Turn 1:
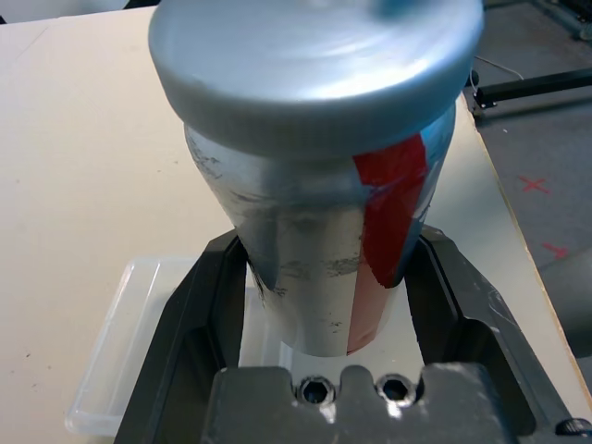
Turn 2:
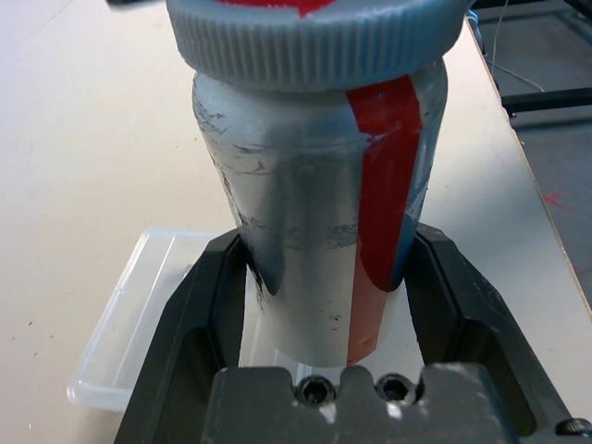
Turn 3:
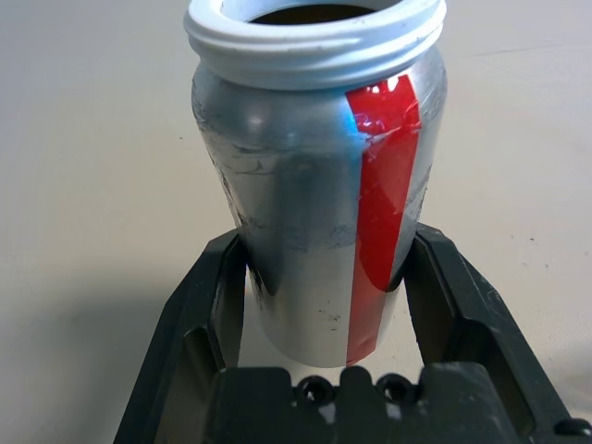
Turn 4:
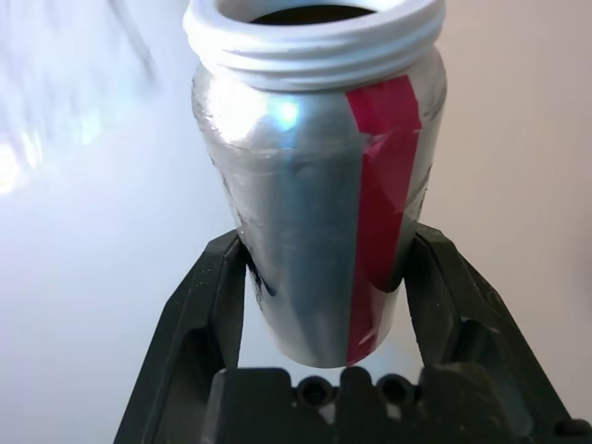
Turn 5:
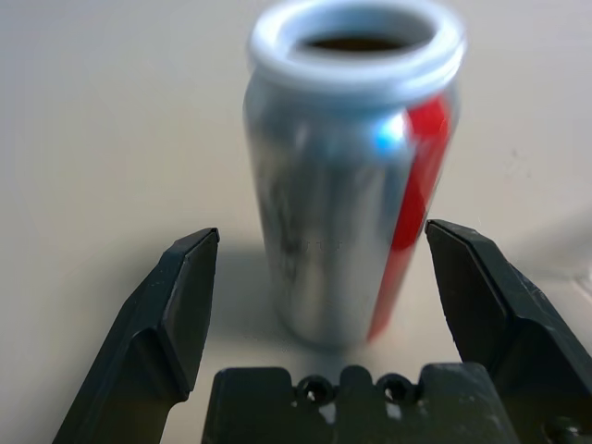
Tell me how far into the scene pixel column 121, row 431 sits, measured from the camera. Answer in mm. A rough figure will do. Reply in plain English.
Depth: 65 mm.
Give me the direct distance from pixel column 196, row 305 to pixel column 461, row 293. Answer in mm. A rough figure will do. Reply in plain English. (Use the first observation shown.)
I'd say 65 mm.
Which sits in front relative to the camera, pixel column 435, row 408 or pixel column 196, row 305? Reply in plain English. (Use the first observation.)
It looks like pixel column 435, row 408 is nearer.
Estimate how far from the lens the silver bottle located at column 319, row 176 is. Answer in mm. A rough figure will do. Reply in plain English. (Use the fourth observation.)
The camera is 68 mm from the silver bottle located at column 319, row 176.
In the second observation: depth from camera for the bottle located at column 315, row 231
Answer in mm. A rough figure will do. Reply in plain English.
About 87 mm.
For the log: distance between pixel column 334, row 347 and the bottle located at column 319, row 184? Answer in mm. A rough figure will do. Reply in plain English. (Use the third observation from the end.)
About 66 mm apart.
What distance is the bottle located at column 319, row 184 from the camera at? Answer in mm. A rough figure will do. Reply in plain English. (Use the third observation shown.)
It's about 69 mm away.
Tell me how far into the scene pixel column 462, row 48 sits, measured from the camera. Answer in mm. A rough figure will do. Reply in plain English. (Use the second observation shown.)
Roughly 364 mm from the viewpoint.
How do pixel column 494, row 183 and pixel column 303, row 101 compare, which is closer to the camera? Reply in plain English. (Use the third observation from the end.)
Pixel column 303, row 101, I think.
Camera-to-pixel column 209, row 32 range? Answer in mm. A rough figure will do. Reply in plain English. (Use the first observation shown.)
It's roughly 63 mm from the lens.
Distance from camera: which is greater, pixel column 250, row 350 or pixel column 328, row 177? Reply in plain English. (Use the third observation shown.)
Pixel column 250, row 350 is farther.
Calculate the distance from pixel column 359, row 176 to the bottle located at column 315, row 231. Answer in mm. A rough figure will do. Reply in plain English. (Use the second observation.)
That's roughly 19 mm.
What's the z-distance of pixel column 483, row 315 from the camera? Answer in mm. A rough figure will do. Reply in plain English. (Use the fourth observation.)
I'd say 77 mm.
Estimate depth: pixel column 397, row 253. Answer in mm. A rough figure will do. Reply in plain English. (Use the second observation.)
104 mm from the camera.
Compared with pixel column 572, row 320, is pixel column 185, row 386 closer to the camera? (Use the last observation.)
yes
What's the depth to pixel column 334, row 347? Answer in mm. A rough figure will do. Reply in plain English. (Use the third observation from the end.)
Pixel column 334, row 347 sits about 115 mm away.
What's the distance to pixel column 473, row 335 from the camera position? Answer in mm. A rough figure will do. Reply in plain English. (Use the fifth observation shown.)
The camera is 88 mm from pixel column 473, row 335.
